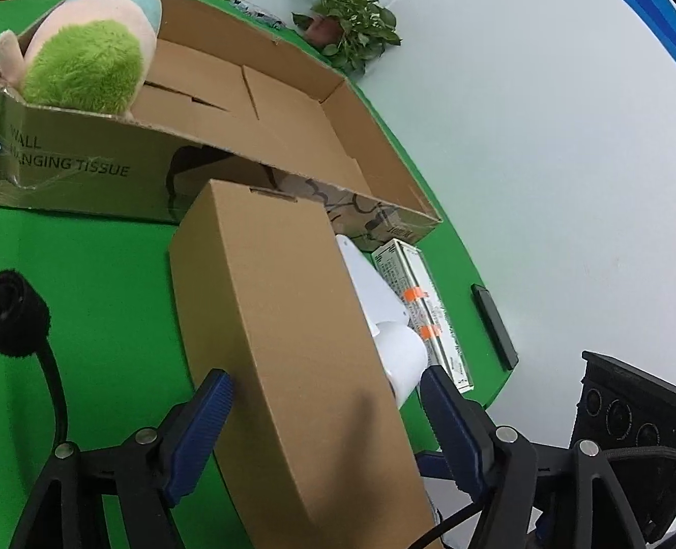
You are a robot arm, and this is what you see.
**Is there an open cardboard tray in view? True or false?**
True.

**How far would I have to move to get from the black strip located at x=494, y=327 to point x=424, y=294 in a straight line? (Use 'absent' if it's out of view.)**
31.8 centimetres.

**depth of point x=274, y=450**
10.7 centimetres.

